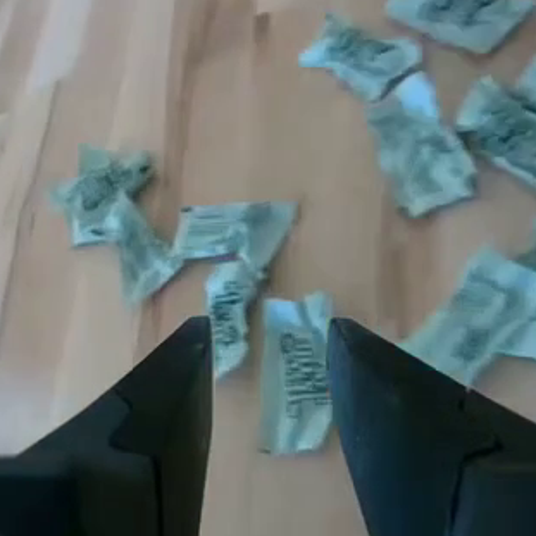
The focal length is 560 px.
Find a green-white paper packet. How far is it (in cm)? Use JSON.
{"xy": [297, 411], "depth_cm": 20.3}
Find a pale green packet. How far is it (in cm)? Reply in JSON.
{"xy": [523, 142], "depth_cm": 20.0}
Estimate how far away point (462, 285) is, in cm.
19.0
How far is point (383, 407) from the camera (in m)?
0.08
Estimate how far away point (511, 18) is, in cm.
22.6
